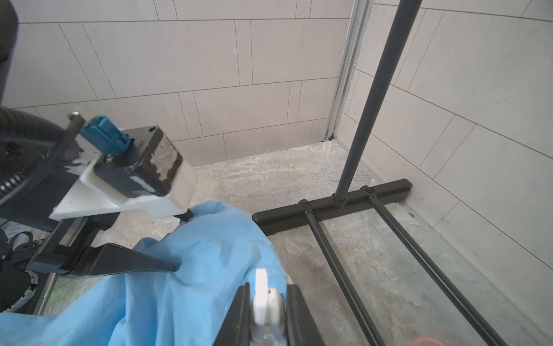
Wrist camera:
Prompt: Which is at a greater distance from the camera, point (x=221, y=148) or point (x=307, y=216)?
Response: point (x=221, y=148)

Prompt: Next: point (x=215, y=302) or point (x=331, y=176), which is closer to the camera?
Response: point (x=215, y=302)

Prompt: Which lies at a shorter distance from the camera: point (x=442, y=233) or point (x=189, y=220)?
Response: point (x=189, y=220)

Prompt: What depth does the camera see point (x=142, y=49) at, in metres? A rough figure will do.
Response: about 0.43 meters

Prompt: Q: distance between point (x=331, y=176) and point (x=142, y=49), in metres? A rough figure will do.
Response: about 0.53 meters

